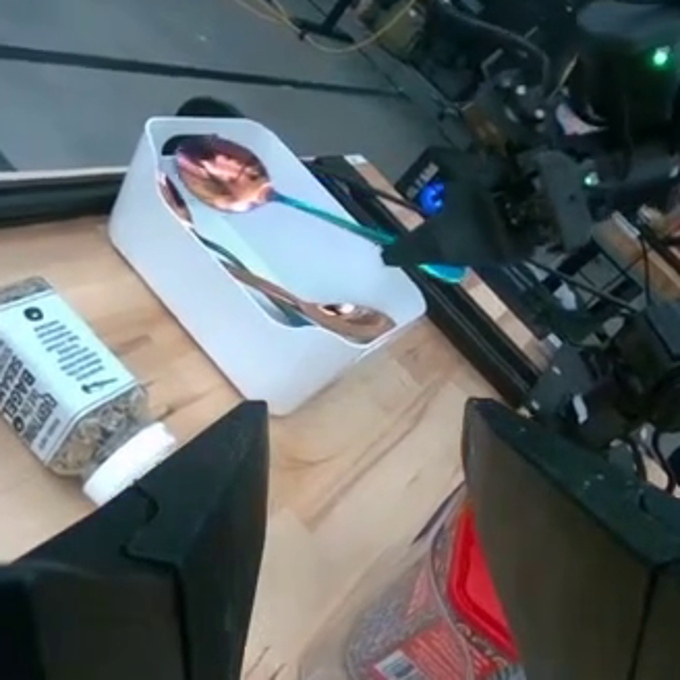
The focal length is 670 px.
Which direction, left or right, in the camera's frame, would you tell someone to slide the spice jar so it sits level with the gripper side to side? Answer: right
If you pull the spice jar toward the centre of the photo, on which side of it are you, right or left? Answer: right
